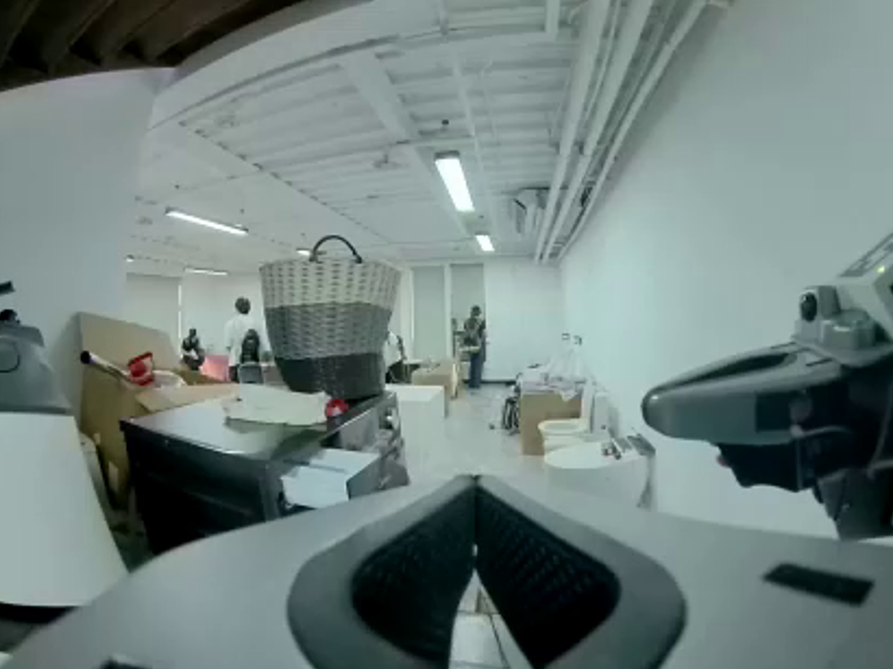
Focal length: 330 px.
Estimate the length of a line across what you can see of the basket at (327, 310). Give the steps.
Physical span ≈ 36.7 cm
Opposite edges: (263, 305), (386, 324)
Apparent span = sqrt((386 - 263)^2 + (324 - 305)^2) = 124 px
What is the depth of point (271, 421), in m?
0.671
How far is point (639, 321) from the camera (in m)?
2.104
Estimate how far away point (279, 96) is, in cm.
185.8
